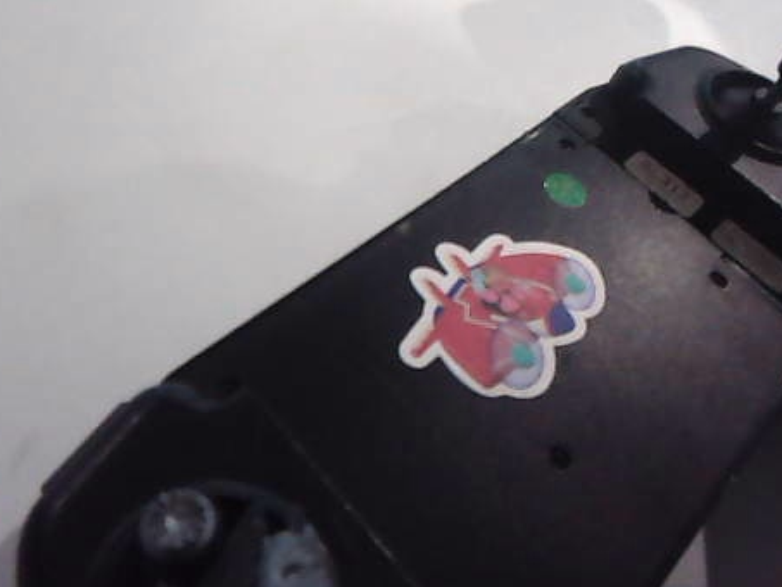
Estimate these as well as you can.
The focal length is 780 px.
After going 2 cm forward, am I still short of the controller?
yes
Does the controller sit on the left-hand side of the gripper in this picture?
no
